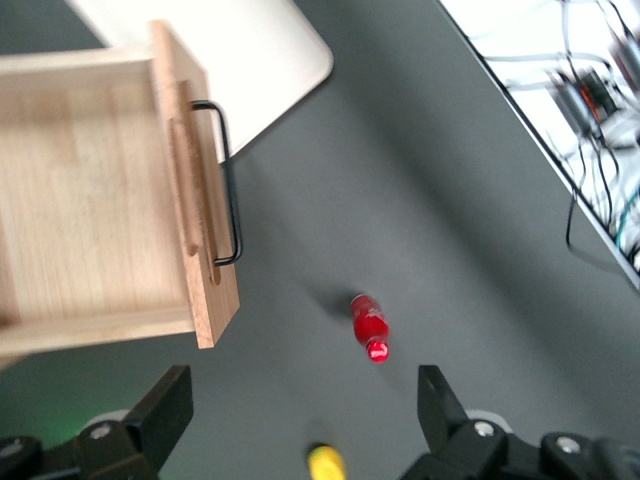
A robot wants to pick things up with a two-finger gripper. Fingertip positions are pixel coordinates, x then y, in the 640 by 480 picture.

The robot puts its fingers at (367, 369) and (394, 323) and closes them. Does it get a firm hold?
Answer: Yes

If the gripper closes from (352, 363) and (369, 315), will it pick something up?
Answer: No

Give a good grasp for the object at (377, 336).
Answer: [[356, 345], [392, 334]]

